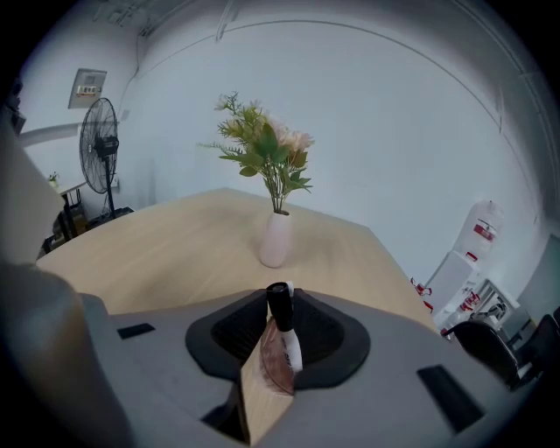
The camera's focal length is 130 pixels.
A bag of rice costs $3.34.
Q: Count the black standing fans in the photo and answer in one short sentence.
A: There is one black standing fan.
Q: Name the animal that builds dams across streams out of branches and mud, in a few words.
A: The beaver
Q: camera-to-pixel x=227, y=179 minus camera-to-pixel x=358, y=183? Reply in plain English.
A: by 0.205 m
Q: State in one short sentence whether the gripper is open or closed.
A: The gripper is closed on a black and white object.
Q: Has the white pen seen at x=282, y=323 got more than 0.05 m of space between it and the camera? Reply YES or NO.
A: YES
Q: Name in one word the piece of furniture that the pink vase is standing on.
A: Table
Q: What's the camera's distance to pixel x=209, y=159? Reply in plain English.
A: It's roughly 0.874 m from the lens.
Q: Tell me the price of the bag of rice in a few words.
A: $3.34
